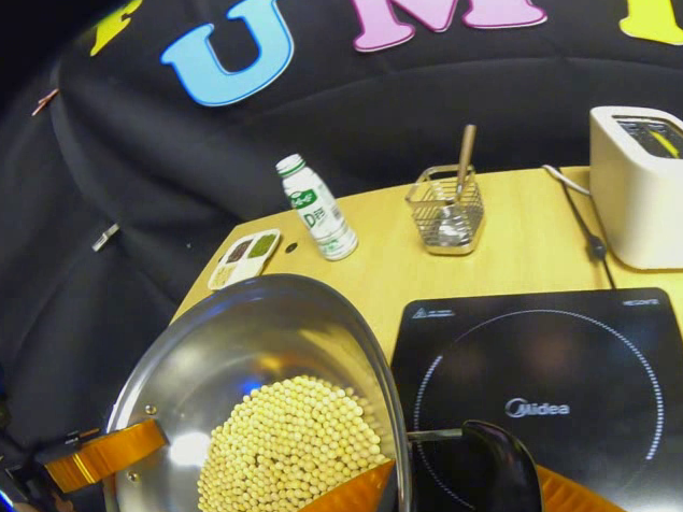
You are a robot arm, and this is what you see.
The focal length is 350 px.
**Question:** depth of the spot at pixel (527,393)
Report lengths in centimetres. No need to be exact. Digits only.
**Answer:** 21

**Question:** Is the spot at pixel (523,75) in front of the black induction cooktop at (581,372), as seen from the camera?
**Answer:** no

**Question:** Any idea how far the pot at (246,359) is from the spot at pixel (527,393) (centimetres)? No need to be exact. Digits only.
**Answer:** 22

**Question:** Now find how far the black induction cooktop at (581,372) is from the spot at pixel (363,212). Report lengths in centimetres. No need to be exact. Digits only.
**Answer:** 53

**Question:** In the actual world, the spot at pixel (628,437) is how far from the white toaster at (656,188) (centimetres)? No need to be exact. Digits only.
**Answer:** 26

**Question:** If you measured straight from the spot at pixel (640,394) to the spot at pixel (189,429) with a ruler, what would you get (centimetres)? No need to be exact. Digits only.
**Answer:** 36

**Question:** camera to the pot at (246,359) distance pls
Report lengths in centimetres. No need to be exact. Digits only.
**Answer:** 24

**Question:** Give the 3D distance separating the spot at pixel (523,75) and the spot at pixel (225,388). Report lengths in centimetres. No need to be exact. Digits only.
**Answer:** 72

